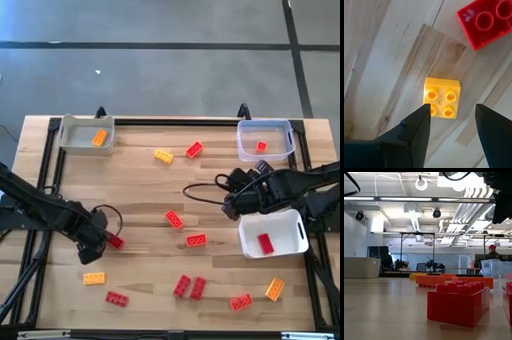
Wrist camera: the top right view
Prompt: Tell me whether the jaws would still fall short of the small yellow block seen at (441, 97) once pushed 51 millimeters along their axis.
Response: No

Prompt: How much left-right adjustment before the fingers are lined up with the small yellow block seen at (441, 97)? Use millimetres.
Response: Left 10 millimeters

